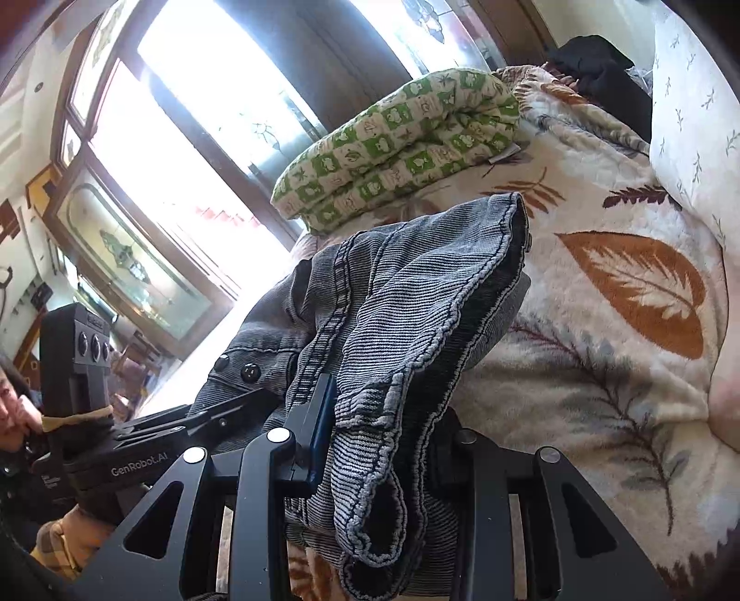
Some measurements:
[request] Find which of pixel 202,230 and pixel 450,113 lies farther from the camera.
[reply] pixel 202,230
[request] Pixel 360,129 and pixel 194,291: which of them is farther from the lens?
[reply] pixel 194,291
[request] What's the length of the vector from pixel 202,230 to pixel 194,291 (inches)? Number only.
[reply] 19.0
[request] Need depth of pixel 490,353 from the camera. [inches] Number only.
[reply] 8.0
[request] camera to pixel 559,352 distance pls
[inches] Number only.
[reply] 6.6
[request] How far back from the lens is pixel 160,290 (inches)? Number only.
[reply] 70.7
